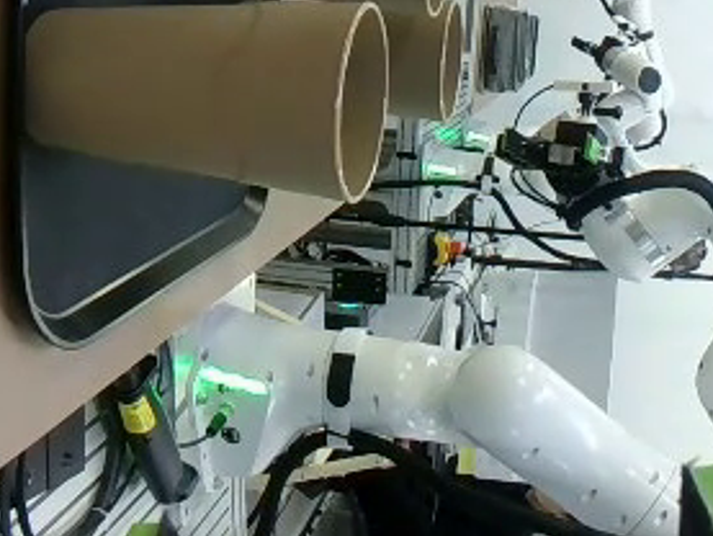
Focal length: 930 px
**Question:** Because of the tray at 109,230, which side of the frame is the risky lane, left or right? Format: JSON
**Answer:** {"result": "left"}

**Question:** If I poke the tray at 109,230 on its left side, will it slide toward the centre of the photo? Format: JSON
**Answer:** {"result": "yes"}

